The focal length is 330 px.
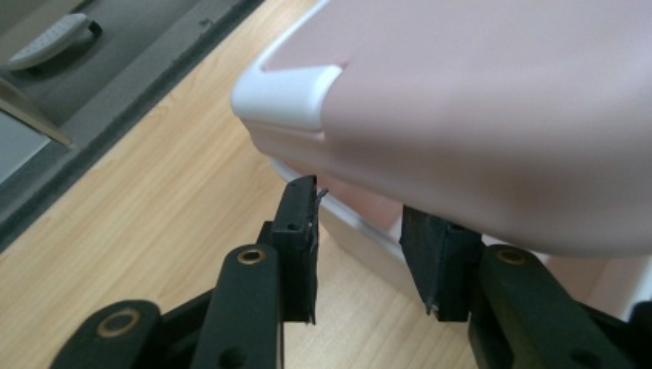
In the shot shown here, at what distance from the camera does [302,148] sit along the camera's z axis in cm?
11.8

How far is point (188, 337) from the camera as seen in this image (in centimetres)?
6.6

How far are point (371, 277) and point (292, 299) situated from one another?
181mm

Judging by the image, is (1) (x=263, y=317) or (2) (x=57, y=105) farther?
(2) (x=57, y=105)

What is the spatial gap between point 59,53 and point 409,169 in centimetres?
203.6

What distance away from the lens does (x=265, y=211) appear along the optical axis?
297 millimetres

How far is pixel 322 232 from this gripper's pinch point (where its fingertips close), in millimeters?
166

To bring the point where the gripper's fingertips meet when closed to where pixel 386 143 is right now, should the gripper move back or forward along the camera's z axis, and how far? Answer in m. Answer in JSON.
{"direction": "back", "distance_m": 0.037}

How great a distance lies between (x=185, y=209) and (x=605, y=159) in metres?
0.320

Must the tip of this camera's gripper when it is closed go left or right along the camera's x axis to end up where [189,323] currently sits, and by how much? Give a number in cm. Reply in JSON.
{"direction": "left", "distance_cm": 3.7}

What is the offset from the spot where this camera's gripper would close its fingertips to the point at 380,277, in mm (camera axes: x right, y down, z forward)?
(31, 62, 137)

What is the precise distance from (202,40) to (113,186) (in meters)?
1.217

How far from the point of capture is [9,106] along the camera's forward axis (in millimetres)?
1081

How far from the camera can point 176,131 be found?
36.3 cm

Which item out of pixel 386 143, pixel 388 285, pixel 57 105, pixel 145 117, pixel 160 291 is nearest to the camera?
pixel 386 143

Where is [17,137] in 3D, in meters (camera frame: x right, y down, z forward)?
(-1.049, -0.161, 1.126)

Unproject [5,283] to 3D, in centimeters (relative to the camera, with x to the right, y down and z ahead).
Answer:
(-31.0, 9.5, 32.0)

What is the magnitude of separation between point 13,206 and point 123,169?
1196 mm

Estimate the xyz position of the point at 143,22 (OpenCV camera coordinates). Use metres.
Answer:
(-0.837, -0.746, 1.517)

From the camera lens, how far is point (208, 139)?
0.349 meters

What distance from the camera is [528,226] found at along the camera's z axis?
0.206 ft

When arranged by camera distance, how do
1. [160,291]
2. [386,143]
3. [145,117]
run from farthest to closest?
[145,117] > [160,291] > [386,143]

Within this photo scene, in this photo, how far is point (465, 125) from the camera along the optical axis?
62 mm

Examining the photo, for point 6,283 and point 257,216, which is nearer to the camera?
point 257,216

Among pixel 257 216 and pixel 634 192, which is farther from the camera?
pixel 257 216

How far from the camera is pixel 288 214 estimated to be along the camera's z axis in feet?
0.283

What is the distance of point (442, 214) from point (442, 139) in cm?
2.1
